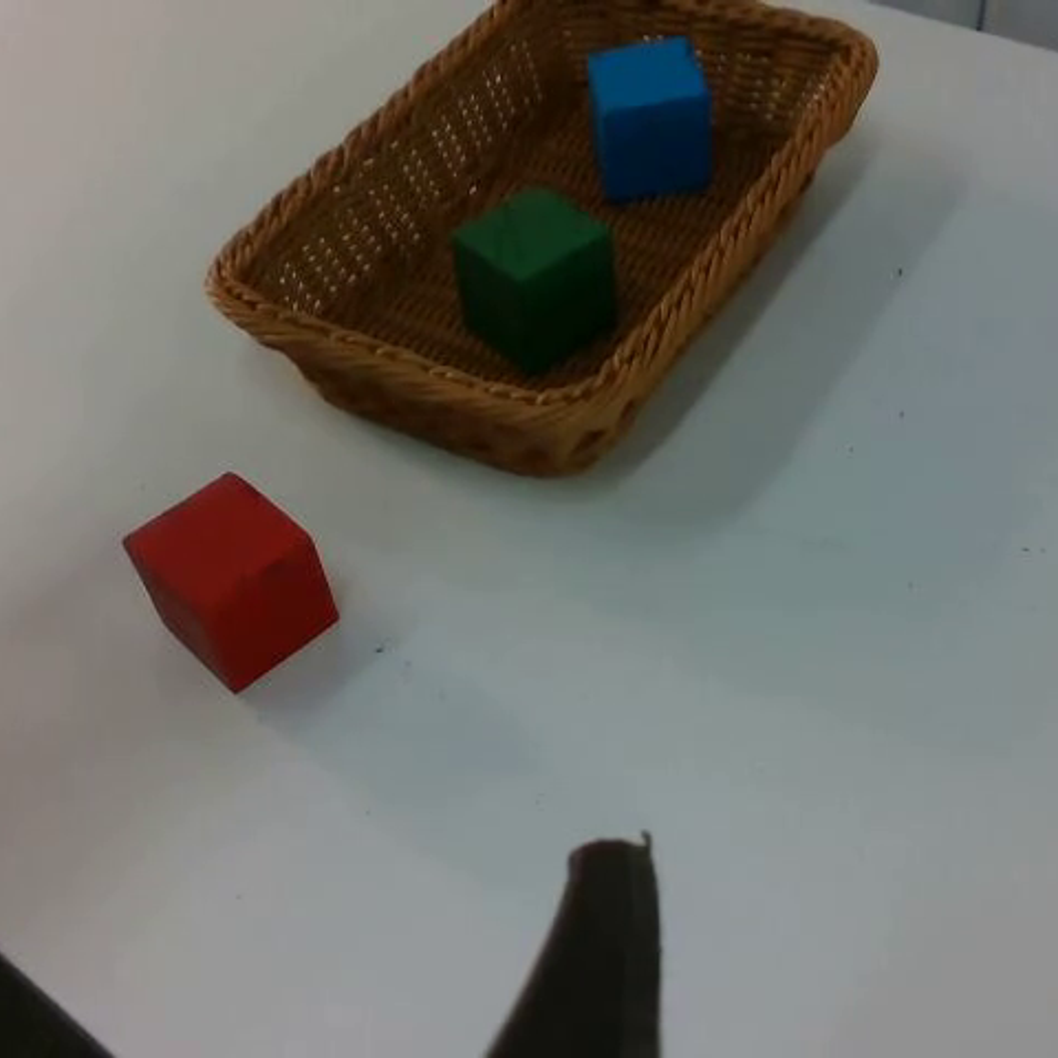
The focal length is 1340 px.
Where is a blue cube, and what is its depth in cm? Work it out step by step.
Position in the image: (649, 89)
Edge pixels: (641, 44), (663, 193)
Size in the image = √((663 − 641)² + (193 − 44)²) = 151 px
Real size ≈ 6.8 cm
Depth = focal length × real size / size in the image = 1340 × 6.8 / 151 = 60.3 cm
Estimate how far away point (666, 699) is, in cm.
47.1
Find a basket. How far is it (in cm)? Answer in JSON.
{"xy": [340, 276], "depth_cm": 60.2}
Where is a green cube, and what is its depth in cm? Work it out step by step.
Position in the image: (536, 276)
Edge pixels: (493, 209), (582, 345)
Size in the image = √((582 − 493)² + (345 − 209)²) = 163 px
Real size ≈ 6.8 cm
Depth = focal length × real size / size in the image = 1340 × 6.8 / 163 = 55.9 cm
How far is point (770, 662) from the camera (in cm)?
47.8
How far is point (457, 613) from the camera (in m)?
0.505
